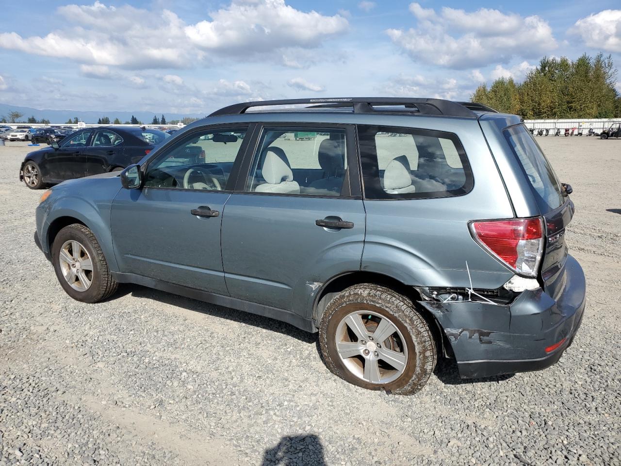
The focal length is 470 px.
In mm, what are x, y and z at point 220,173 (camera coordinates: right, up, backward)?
(-763, 501, -4004)

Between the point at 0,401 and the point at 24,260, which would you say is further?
the point at 24,260

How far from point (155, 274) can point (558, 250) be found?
322cm

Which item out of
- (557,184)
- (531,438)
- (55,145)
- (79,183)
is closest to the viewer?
(531,438)

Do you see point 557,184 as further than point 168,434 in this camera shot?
Yes

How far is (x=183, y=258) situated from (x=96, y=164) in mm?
8720

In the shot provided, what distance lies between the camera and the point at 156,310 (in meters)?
4.72

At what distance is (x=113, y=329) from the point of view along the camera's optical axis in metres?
4.26

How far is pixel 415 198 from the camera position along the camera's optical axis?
3037 mm

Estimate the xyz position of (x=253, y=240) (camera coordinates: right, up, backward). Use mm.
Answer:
(-427, -56, -3553)

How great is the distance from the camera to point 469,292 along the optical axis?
9.35 ft

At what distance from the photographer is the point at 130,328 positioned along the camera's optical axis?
4289mm

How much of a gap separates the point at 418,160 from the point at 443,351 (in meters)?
1.27

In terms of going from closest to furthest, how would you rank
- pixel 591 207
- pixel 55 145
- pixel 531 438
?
1. pixel 531 438
2. pixel 591 207
3. pixel 55 145

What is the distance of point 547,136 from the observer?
62875 millimetres

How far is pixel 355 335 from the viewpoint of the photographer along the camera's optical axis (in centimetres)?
335

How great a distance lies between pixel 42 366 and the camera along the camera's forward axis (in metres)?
3.62

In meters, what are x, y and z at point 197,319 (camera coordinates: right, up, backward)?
(-1.08, -0.82, -4.52)

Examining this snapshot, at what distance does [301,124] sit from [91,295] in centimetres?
278

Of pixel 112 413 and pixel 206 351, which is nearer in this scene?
pixel 112 413

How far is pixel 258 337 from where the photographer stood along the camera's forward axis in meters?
4.14

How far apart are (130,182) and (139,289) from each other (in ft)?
5.21

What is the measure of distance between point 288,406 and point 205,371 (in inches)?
30.9
